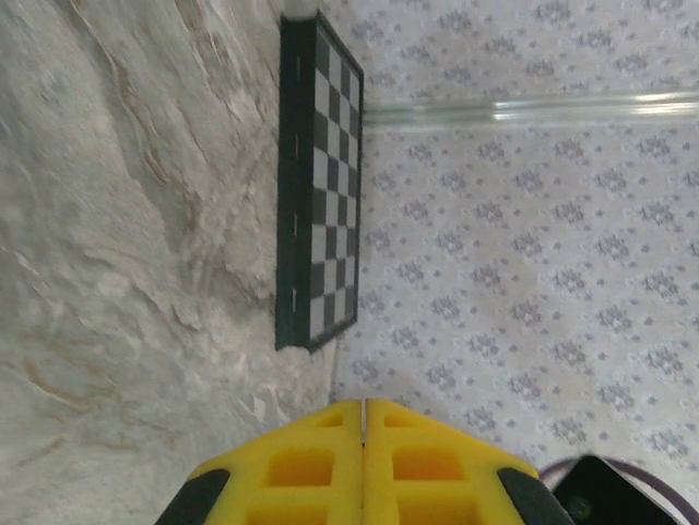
> How much distance lies between point (152, 397) and the folded chessboard at (318, 185), point to point?
25.1 centimeters
> Depth difference? the folded chessboard at (318, 185) vs. point (66, 74).
22.4 centimeters
> Looking at this photo, what's the depth of point (314, 318)?
44.9 centimeters
> Depth check: which is nearer the camera, point (132, 38) or point (468, 473)?
point (468, 473)
> Of point (419, 444) and point (152, 397), which is a longer way from the camera?
point (152, 397)
> What depth does the camera see point (120, 218) at?
25.8 centimeters
> Quick check: how far is point (132, 38) from point (419, 444)?
28.8 centimeters
